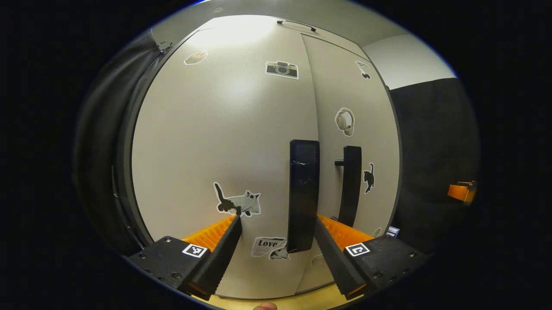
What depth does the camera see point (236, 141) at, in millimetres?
157
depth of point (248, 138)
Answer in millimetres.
160
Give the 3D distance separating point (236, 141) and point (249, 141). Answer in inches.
0.6
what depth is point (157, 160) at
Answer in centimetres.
13.2
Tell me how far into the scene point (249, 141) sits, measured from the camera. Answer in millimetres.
160
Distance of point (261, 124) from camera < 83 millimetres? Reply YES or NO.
NO
